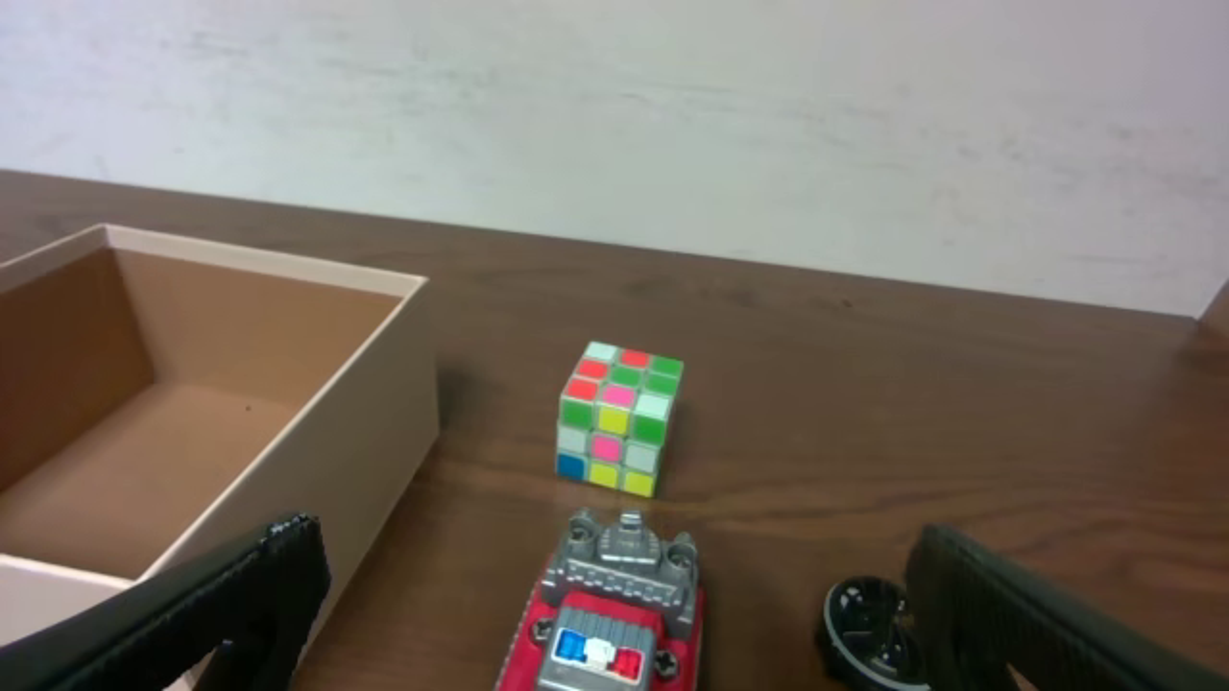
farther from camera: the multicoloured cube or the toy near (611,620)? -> the multicoloured cube
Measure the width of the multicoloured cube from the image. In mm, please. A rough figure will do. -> about 55mm
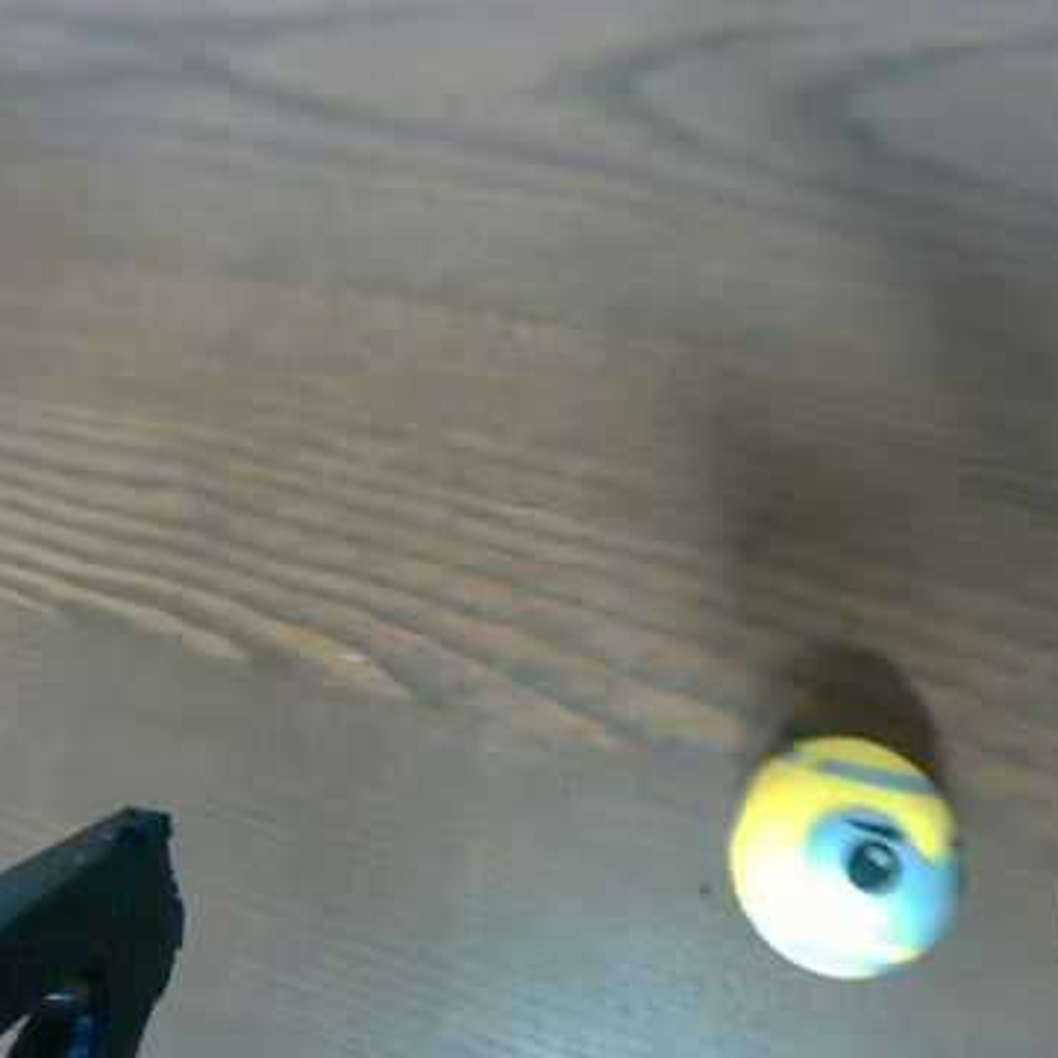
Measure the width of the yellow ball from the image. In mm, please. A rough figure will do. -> about 55mm
